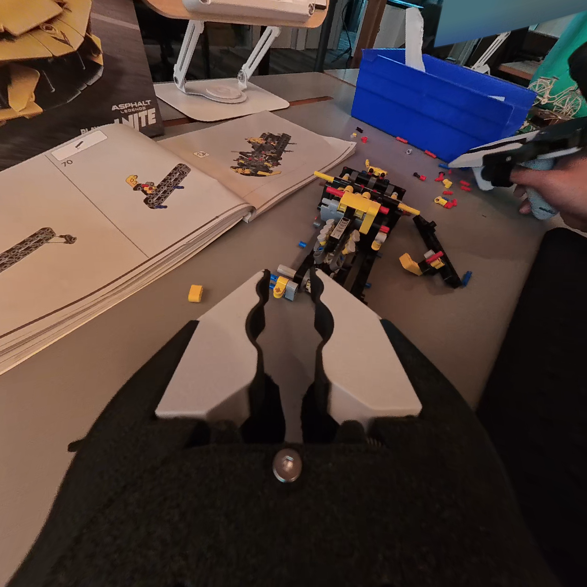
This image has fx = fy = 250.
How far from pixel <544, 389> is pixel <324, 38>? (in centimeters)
90.8 centimeters
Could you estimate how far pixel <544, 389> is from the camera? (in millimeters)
177 millimeters
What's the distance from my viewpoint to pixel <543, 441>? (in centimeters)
15.4 centimeters
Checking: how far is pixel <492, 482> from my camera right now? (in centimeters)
5.1 centimeters
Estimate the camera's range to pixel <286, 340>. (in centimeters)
19.1 centimeters
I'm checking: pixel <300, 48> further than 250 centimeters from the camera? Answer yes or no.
Yes
